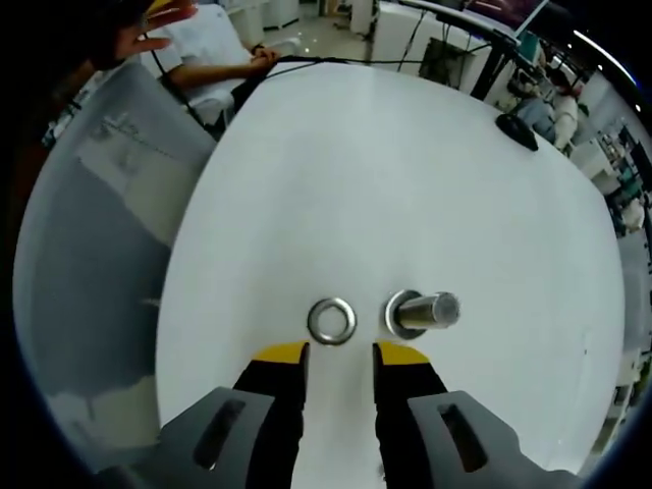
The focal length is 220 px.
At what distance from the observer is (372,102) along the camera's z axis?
0.785 feet

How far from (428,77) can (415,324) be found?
6.997 feet

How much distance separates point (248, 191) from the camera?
18.6 centimetres

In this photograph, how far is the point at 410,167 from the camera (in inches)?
7.90

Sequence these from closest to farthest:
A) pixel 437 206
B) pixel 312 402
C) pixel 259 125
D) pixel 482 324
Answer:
pixel 312 402 < pixel 482 324 < pixel 437 206 < pixel 259 125

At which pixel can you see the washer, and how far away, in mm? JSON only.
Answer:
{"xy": [332, 320], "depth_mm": 151}

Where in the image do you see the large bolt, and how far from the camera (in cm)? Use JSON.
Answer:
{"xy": [421, 311], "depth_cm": 10.4}

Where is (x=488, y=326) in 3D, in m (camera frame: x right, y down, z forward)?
(0.140, 0.070, 0.149)

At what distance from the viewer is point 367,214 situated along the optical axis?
18.0 cm

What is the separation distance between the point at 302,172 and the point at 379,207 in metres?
0.079

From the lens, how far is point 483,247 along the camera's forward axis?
17.4 centimetres

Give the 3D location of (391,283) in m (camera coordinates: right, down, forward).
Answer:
(0.045, 0.027, 0.161)

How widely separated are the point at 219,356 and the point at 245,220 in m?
0.116

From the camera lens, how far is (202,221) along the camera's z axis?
17.4cm

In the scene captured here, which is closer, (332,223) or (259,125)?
(332,223)

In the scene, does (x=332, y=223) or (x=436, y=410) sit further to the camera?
(x=332, y=223)

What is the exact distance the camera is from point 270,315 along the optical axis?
15.0 cm

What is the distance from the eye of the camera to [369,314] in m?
0.153

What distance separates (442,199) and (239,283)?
0.652 ft
